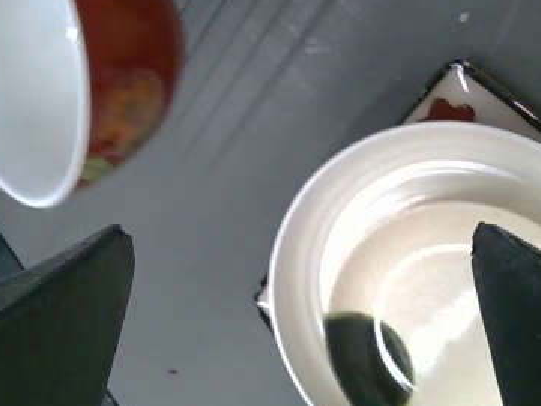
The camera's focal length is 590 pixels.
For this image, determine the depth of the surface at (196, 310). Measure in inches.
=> About 17.8 in
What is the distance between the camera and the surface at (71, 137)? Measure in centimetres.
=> About 25.7 cm
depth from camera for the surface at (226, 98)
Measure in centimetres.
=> About 41.7 cm
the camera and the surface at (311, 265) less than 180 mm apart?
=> No
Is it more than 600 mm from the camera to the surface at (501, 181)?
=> No
